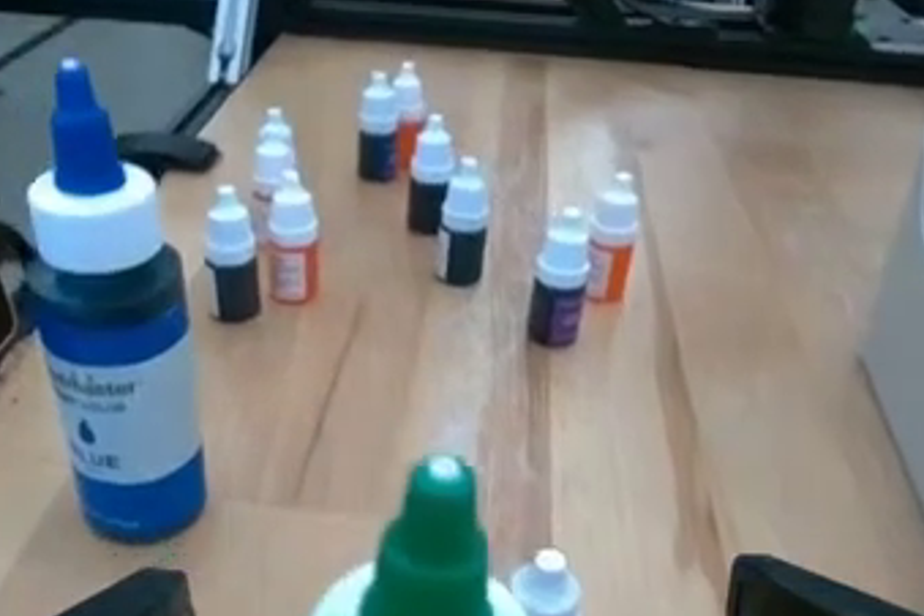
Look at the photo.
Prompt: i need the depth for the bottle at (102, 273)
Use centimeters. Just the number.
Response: 19.3

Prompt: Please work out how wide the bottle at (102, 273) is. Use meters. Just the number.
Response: 0.033

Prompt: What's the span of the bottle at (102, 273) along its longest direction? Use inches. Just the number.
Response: 4.6

